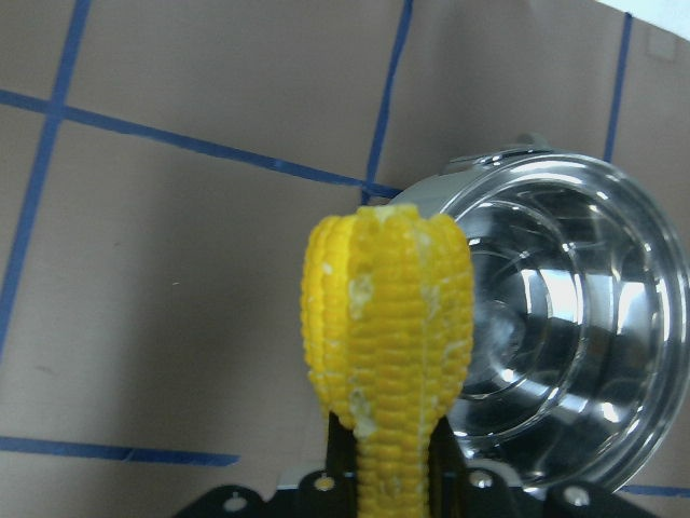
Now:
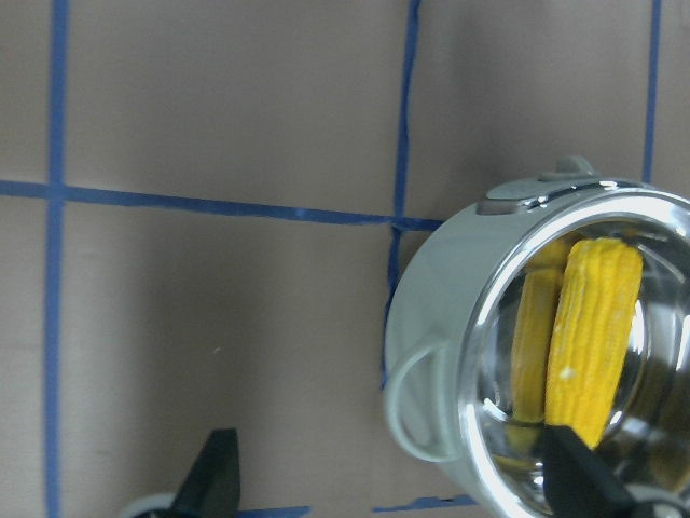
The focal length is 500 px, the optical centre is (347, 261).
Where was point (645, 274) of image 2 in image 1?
[582, 245]
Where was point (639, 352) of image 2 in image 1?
[579, 325]
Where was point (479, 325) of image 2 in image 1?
hidden
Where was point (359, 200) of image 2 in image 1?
[333, 161]
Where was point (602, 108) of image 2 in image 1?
[562, 107]
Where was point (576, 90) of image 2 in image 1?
[539, 88]
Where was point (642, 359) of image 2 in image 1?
[581, 331]
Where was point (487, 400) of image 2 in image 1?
hidden
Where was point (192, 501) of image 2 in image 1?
on the gripper
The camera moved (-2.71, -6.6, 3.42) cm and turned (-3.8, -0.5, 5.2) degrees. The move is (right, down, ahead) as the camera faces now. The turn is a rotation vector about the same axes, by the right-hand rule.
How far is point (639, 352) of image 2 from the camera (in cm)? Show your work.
Match in image 1: (579, 325)
Lens distortion: small
With the camera's turn undone = (579, 325) rotated by (3.8, 0.5, -5.2) degrees = (587, 270)
Disparity in y = 270 - 352 = -82 px
Pixels from centre = 270 - 261 = 9 px
Depth = (focal length * move down - pixels from centre * move ahead) / disparity = (500 * (-6.6) - 9 * 3.42) / (-82) = (-3300 - 30.78) / (-82) = -3330.78 / (-82) = 40.6 cm
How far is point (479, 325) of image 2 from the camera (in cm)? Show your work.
Match in image 1: hidden, so can't triangulate
Depth ~ 27.7 cm
